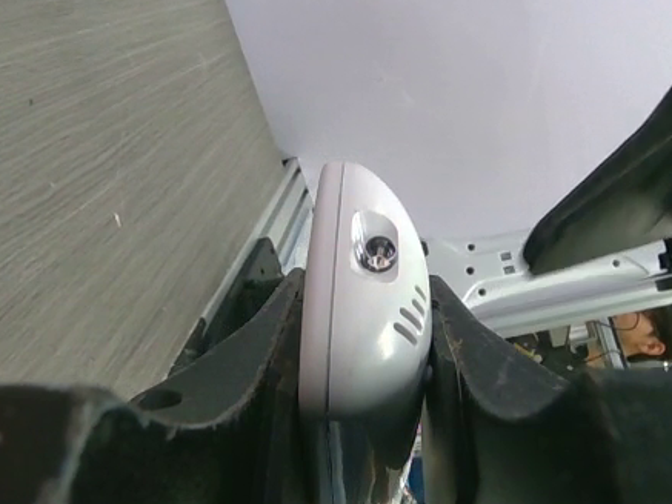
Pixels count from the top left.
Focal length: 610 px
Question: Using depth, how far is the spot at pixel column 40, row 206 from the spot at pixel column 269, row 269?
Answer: 278 millimeters

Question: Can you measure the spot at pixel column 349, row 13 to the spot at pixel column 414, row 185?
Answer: 222 millimeters

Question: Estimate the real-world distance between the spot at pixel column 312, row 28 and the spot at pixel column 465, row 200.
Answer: 280 millimeters

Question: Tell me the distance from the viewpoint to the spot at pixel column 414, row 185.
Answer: 752 millimeters

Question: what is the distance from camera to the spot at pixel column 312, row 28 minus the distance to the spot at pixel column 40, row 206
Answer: 368 millimeters

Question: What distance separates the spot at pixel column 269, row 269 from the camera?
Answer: 567 millimeters

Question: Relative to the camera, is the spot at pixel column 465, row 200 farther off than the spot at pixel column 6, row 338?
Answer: yes

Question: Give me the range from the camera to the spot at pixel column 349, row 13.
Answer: 660 millimeters

